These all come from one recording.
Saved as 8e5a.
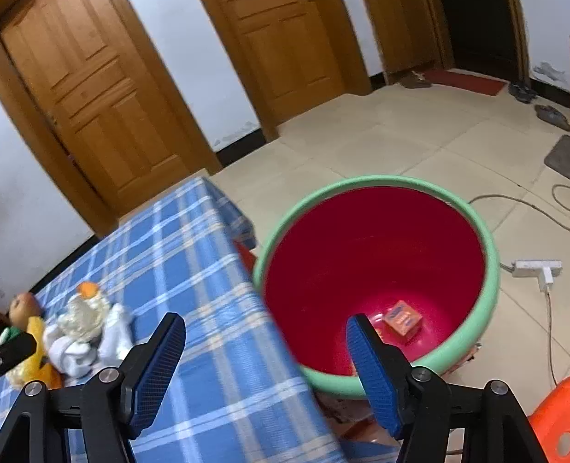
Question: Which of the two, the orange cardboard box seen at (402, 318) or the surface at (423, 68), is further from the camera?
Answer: surface at (423, 68)

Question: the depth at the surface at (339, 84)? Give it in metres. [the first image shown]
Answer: 2.11

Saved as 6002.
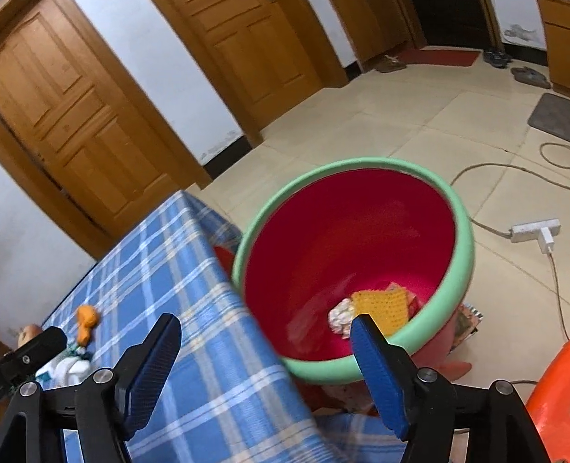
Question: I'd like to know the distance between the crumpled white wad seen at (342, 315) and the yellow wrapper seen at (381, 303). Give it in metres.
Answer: 0.06

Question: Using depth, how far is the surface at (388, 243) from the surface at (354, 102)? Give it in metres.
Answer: 1.64

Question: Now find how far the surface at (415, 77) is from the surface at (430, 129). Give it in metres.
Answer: 0.79

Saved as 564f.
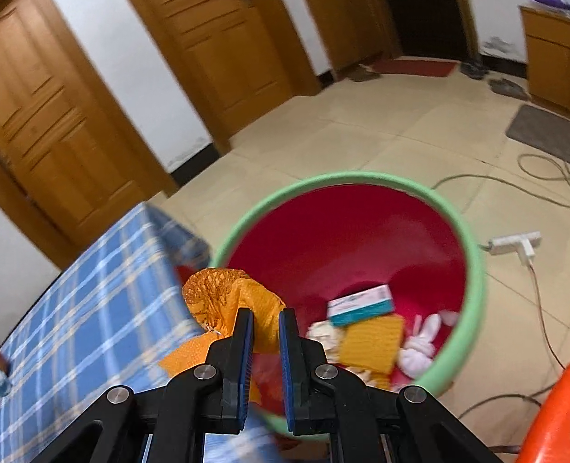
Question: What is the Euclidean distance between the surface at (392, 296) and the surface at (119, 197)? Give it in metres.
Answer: 1.90

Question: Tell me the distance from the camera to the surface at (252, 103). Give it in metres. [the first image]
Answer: 1.71

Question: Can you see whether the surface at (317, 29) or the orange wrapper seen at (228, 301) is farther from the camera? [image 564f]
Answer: surface at (317, 29)

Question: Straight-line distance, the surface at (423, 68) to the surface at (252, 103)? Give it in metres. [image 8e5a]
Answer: 1.67

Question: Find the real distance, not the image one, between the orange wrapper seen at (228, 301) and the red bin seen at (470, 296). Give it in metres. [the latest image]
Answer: 0.14

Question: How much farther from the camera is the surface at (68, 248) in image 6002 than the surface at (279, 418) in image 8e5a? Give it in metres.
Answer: 1.35

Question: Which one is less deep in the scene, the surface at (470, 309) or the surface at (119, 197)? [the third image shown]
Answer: surface at (470, 309)

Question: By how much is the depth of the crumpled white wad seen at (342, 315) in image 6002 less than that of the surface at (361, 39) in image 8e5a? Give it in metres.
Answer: 1.35

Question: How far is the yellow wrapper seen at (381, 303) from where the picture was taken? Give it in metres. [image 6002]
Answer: 0.40

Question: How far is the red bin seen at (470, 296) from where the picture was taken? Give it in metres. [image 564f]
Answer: 0.14

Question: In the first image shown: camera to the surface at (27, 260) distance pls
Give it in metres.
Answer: 1.43

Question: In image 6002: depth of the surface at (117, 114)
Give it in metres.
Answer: 1.53

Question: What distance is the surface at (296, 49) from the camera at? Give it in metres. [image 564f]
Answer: 1.82

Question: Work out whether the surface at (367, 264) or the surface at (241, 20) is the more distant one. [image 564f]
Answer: surface at (241, 20)

